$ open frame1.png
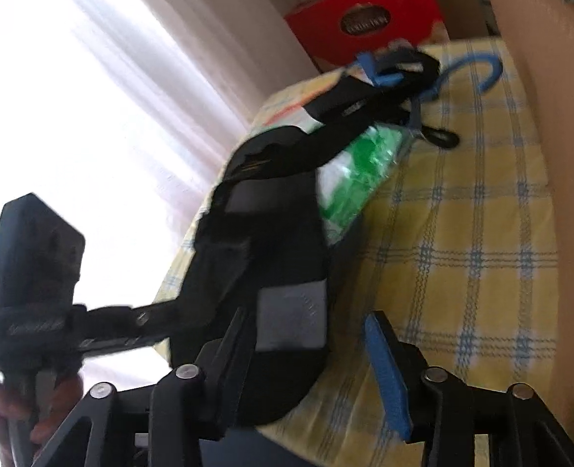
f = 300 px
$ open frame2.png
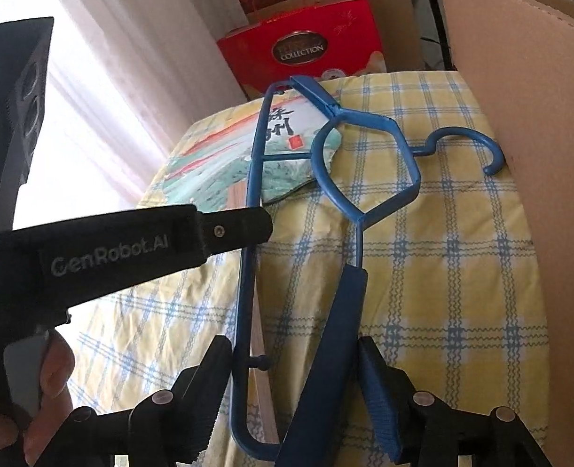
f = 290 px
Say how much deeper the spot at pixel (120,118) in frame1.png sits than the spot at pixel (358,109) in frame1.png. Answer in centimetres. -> 24.9 centimetres
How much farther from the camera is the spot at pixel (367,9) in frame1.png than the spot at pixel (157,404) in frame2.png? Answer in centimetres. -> 41.8 centimetres
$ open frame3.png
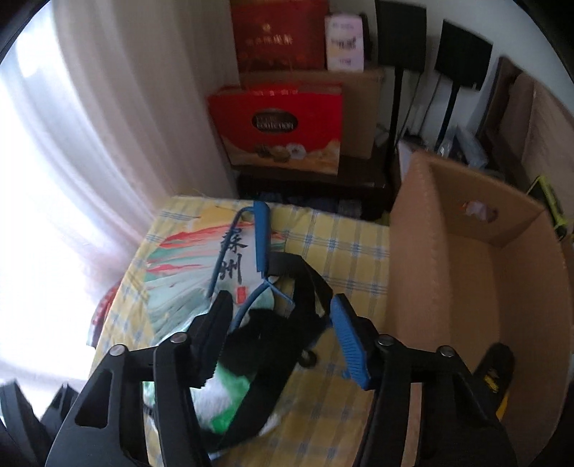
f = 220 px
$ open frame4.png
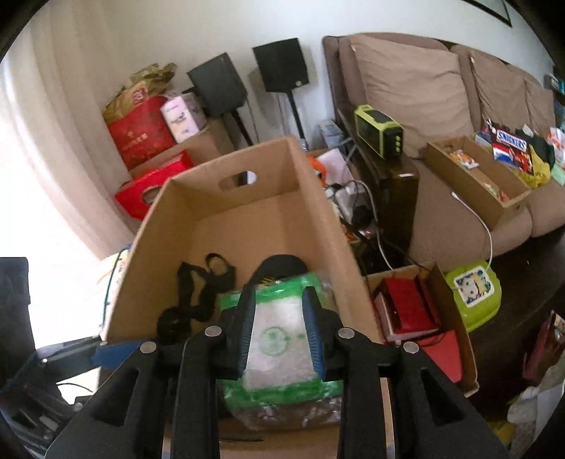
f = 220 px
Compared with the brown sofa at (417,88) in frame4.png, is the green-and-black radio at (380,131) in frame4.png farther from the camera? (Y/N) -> N
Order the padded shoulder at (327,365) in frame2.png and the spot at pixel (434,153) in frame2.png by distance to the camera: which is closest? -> the padded shoulder at (327,365) in frame2.png
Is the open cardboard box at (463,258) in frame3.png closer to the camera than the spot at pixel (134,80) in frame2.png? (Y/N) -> Y
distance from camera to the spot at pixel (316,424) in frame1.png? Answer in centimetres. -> 14.1 centimetres
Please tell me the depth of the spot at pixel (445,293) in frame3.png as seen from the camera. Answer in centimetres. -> 10.7 centimetres
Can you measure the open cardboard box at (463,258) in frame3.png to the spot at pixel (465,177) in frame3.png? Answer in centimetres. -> 11.8 centimetres
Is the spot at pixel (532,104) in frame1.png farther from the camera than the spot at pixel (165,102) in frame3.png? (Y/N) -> N
